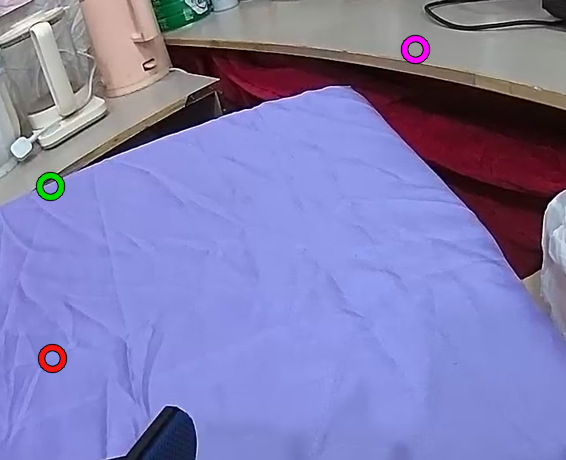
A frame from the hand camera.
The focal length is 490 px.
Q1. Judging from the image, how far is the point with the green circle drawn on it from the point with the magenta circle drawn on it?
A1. 18.9 in

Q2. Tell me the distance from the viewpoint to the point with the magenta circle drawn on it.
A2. 21.7 in

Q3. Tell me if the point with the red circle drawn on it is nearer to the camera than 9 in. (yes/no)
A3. no

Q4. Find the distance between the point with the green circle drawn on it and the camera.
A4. 22.3 in

